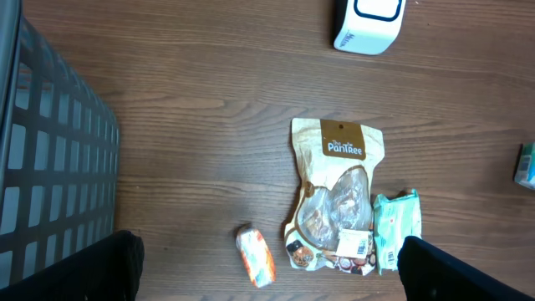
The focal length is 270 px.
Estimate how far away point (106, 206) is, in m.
0.33
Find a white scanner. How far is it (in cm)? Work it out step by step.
Location: (368, 26)
Endpoints: (333, 27), (400, 27)
Size in the image = 400 - 333 = 67 px
Physical size ≈ 9.9 cm
Distance = focal length * physical size / size in the image = 270 * 9.9 / 67 = 39.9 cm
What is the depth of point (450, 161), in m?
0.46
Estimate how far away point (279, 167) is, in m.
0.42
